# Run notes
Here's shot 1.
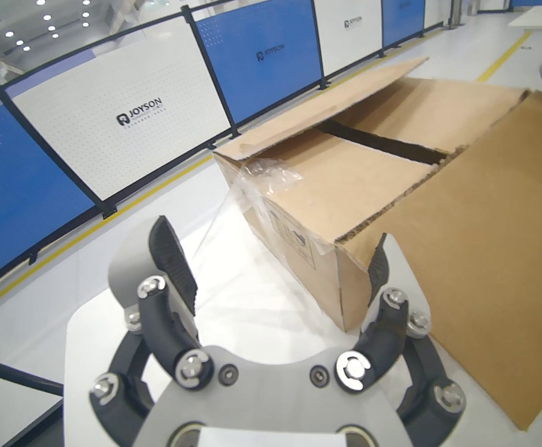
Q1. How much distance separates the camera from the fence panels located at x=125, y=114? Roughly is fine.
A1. 179 centimetres.

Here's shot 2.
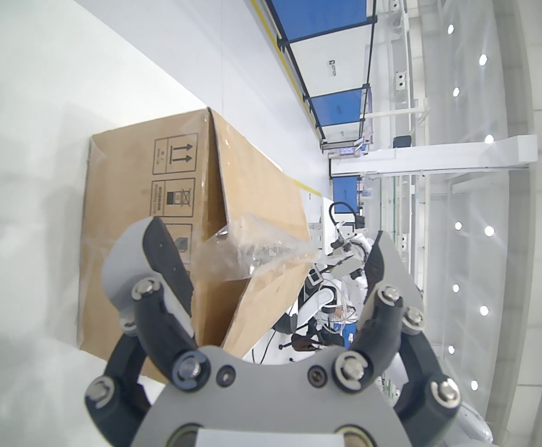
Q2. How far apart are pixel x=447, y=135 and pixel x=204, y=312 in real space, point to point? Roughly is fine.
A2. 707 centimetres.

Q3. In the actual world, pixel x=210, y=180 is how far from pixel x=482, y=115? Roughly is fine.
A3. 660 centimetres.

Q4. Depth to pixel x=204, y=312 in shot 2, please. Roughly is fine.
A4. 18 centimetres.

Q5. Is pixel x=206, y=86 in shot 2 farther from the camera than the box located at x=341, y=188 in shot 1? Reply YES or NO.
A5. YES.

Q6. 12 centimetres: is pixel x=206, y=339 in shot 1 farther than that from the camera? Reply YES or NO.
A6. YES.

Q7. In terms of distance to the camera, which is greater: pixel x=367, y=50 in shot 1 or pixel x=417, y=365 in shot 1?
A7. Pixel x=367, y=50 in shot 1.

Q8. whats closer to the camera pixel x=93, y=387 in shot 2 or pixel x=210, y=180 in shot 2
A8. Pixel x=93, y=387 in shot 2.

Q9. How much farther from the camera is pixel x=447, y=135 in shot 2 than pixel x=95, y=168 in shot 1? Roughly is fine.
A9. 335 centimetres.

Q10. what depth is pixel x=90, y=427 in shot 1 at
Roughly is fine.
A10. 24 centimetres.

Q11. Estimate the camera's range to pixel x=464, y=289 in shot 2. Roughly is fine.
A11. 528 centimetres.

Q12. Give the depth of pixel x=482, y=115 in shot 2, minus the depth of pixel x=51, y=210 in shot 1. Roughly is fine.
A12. 256 centimetres.

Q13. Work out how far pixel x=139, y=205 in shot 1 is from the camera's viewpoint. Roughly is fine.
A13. 195 centimetres.

